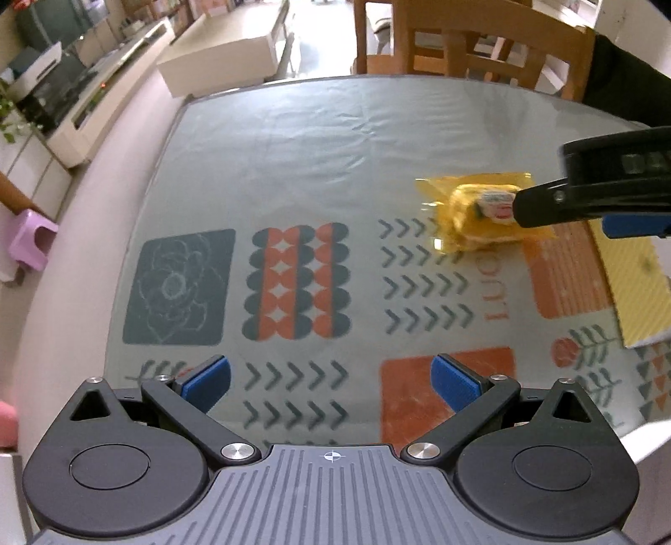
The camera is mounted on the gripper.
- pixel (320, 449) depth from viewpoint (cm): 6
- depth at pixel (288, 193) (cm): 27
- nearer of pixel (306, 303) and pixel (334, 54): pixel (306, 303)
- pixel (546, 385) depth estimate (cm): 19
